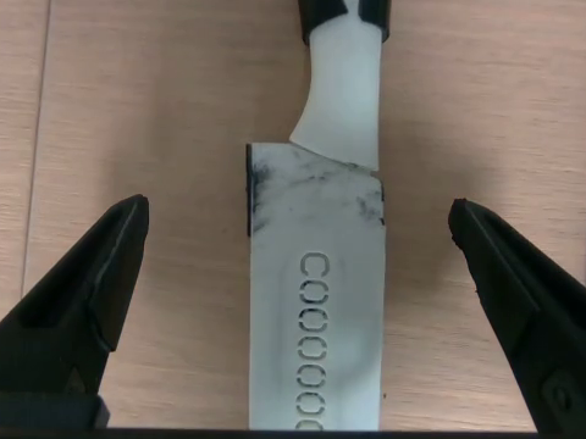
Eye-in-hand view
Looking through the camera, point [16, 177] is about 13cm away.
Looking through the camera, point [159, 404] is about 14cm away.
As far as I can tell, point [178, 54] is 13cm from the camera.
